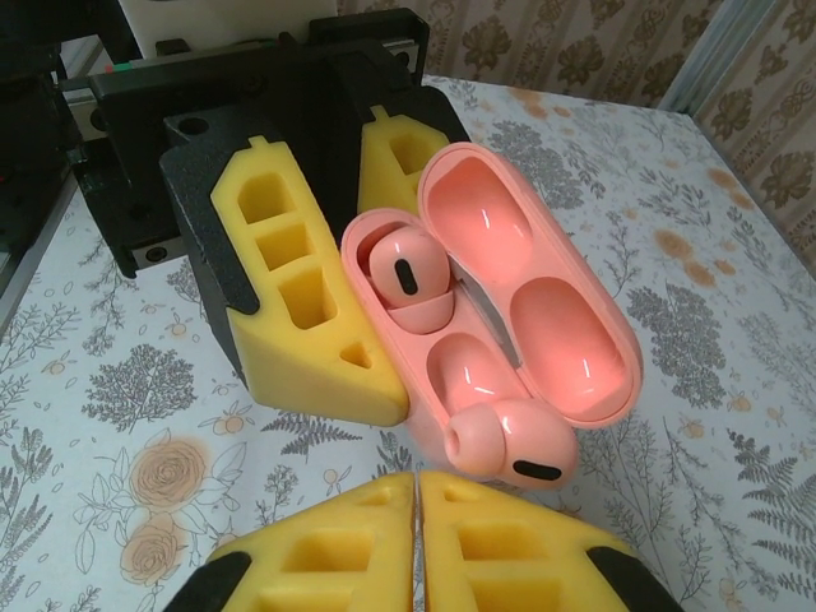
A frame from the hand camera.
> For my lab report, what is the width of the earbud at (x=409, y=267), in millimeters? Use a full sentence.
The earbud at (x=409, y=267) is roughly 15 mm across.
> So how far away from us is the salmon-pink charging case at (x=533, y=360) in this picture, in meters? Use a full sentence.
Measured from the camera, the salmon-pink charging case at (x=533, y=360) is 0.093 m away.
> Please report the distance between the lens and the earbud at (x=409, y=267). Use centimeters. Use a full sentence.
The range from the camera to the earbud at (x=409, y=267) is 9.2 cm.
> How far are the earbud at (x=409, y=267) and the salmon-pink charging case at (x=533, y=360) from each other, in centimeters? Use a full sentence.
The real-world distance between the earbud at (x=409, y=267) and the salmon-pink charging case at (x=533, y=360) is approximately 2.9 cm.
